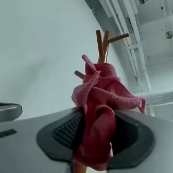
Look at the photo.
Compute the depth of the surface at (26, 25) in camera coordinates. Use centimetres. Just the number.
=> 30
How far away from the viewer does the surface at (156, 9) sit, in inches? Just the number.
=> 32
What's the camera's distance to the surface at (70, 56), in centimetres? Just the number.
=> 53
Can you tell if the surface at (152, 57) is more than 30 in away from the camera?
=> Yes
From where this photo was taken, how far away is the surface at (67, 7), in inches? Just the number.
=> 20
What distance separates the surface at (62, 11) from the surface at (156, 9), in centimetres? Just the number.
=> 178
